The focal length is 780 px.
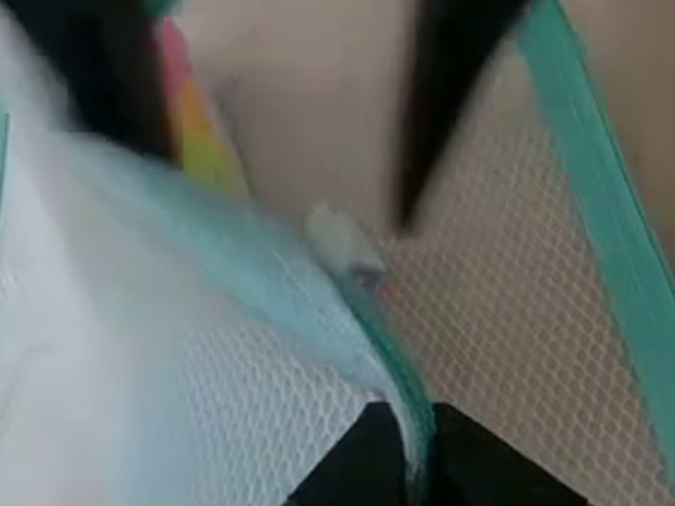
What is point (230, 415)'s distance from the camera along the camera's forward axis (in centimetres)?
20.3

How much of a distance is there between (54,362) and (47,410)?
0.015m

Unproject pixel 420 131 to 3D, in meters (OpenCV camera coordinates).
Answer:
(0.017, -0.024, 0.157)

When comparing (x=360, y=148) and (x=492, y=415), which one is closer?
(x=492, y=415)

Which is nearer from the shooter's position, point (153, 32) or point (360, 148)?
point (153, 32)

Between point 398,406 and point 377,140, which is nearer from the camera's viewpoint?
point 398,406

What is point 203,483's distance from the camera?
0.200m

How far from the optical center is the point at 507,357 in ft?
0.678

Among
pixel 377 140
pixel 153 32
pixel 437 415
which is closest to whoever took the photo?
pixel 437 415

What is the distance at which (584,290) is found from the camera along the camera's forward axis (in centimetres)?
20.7

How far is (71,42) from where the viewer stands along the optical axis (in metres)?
0.138

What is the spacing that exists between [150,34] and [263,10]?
171 mm

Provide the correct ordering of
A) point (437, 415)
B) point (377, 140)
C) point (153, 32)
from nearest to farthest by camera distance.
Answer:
point (437, 415), point (153, 32), point (377, 140)

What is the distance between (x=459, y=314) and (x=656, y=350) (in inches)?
2.10

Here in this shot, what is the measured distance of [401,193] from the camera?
6.73 inches

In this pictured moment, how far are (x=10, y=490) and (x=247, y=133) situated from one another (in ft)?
0.467

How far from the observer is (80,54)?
140 mm

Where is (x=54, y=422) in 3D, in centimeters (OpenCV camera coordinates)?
(-8.5, 5.1, 23.1)

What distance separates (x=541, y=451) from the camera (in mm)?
191

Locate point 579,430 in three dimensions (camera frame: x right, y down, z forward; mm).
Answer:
(60, 44, 189)

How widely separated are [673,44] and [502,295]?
96 millimetres

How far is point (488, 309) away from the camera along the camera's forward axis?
216 millimetres

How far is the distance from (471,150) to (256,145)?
78 mm
